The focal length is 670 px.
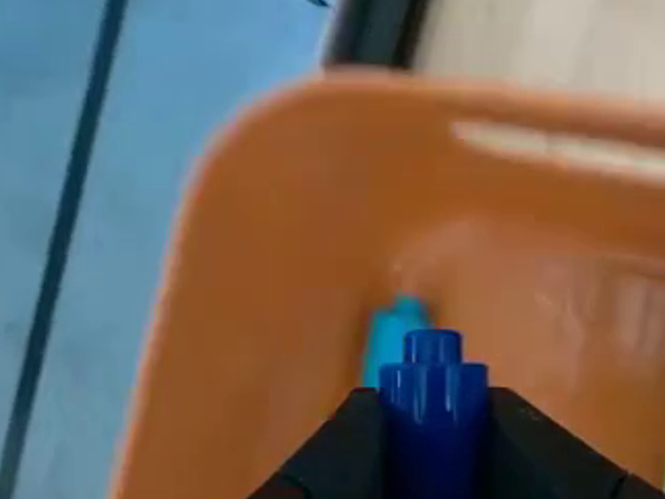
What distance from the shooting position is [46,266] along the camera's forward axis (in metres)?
1.572

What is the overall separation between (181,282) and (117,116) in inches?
58.07

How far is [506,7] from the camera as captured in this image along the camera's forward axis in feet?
0.659

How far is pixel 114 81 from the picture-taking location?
1.546 metres

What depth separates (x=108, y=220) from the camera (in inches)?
58.46

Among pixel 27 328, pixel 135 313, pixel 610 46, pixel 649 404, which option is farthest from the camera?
pixel 27 328

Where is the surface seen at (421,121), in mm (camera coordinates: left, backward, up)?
(-18, -133, 25)

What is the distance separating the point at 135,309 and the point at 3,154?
63.5cm

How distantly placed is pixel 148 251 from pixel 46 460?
0.529m

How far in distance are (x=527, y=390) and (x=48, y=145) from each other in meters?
1.647

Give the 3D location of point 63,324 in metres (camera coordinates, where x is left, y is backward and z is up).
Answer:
(0.593, -1.512, -0.167)

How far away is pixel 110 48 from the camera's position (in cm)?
157.3

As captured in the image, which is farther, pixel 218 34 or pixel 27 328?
pixel 27 328

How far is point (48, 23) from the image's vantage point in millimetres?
1709

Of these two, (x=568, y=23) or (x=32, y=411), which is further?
(x=32, y=411)

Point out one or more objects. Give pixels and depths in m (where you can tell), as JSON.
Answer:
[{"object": "light blue marker", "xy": [394, 340]}, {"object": "blue-capped marker", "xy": [429, 411], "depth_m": 0.088}]

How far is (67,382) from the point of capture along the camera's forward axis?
4.854 ft

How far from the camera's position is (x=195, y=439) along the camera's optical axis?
0.516 ft
